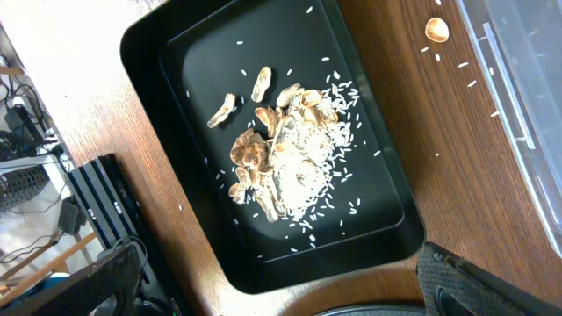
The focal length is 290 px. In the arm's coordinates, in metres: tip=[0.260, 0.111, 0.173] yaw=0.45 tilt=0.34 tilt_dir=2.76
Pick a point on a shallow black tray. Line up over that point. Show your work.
Shallow black tray: pixel (182, 55)
Going straight down, the gripper lands at: (325, 157)
Error right in the picture ≈ -0.144 m
Error up in the picture ≈ 0.094 m
Picture right, in the arm's axes = (cos(yaw), sin(yaw)) = (cos(0.45), sin(0.45)) = (0.900, 0.435)
Picture up, in the arm's axes = (-sin(yaw), cos(yaw)) = (-0.435, 0.900)
Move = error right · picture right + error up · picture up = -0.144 · (0.900, 0.435) + 0.094 · (-0.435, 0.900) = (-0.170, 0.022) m
Target = tip + move = (0.260, 0.111) + (-0.170, 0.022) = (0.090, 0.133) m
Distance to move = √((-0.170)² + 0.022²) = 0.171 m
Lined up before moving (within 0.02 m)? 0.171 ≥ 0.02, so no
